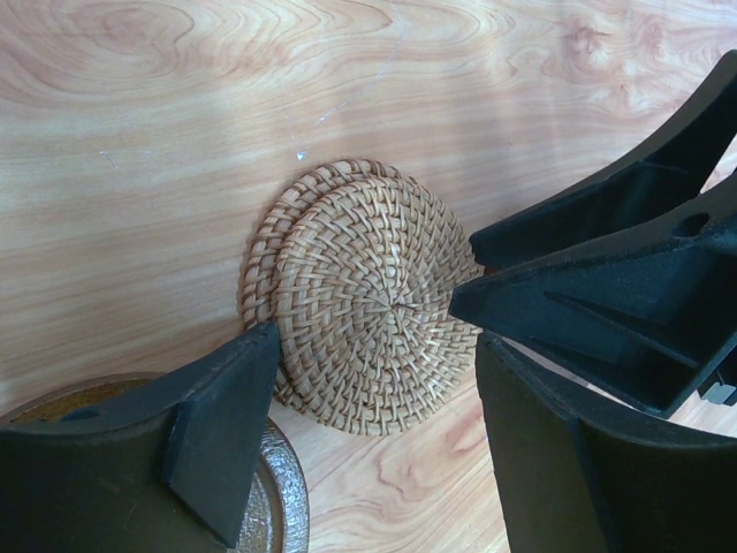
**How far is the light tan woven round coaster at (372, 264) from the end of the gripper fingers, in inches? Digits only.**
1.3

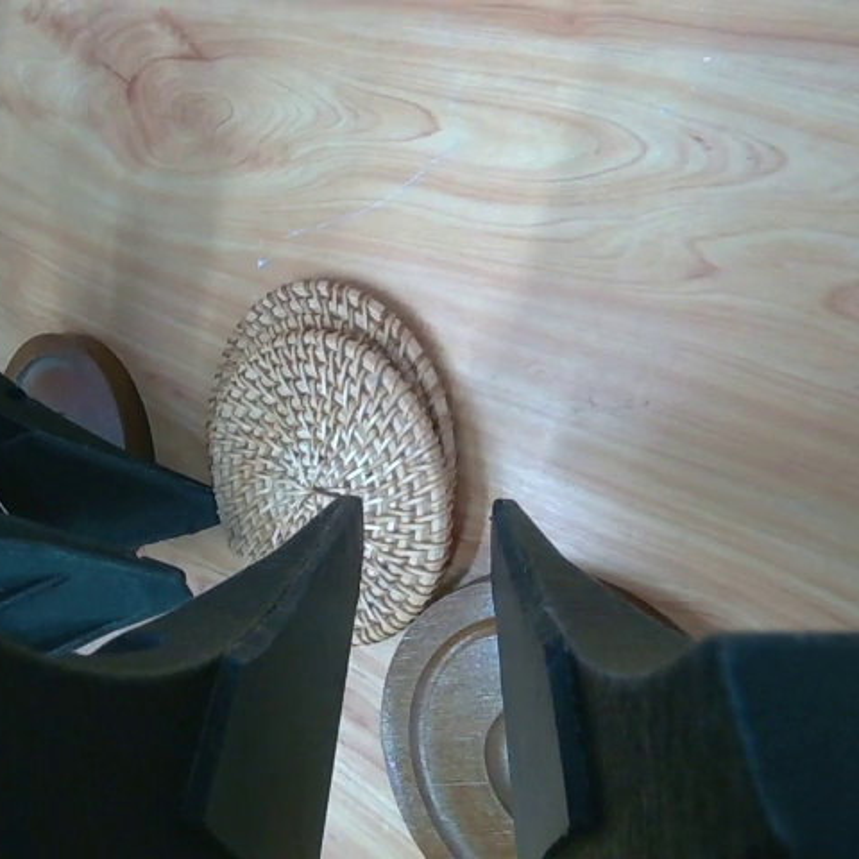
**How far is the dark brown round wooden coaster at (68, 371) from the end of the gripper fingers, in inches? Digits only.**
8.5

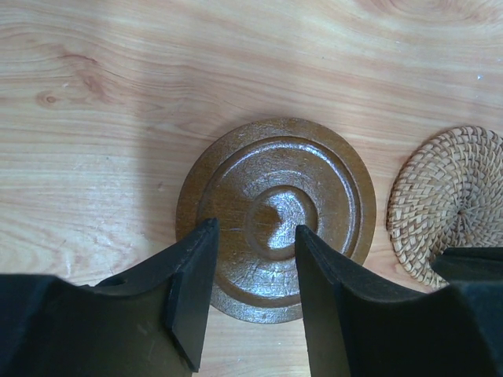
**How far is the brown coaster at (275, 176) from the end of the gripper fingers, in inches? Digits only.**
1.1

